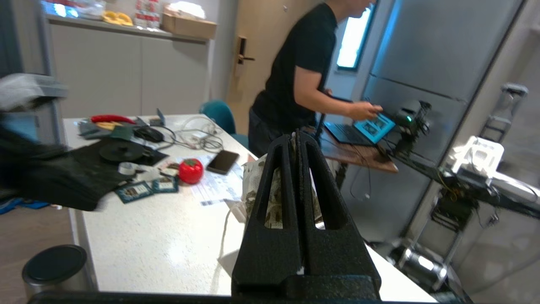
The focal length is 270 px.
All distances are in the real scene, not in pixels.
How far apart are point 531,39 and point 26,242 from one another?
116.85 inches

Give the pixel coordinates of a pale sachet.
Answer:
(252, 185)

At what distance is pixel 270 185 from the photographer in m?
0.105

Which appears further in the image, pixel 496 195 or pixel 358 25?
pixel 358 25

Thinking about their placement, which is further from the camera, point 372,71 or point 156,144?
point 372,71

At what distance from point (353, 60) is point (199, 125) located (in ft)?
10.352

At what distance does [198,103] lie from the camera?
2.456 meters

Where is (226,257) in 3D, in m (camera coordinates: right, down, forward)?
(-0.100, 0.238, 0.614)

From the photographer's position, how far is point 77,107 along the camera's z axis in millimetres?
1917

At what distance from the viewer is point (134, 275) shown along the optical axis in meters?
0.530

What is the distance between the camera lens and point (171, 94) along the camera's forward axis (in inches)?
89.88

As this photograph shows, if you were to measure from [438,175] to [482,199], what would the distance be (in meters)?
0.193

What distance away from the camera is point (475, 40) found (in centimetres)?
137.3

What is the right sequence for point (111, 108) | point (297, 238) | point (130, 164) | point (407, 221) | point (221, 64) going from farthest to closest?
point (221, 64) → point (111, 108) → point (407, 221) → point (130, 164) → point (297, 238)

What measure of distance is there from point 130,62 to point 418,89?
6.516ft

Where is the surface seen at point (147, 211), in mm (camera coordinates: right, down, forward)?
(-318, 151, 700)

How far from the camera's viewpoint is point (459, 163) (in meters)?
1.256

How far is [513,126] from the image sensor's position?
169.0 centimetres
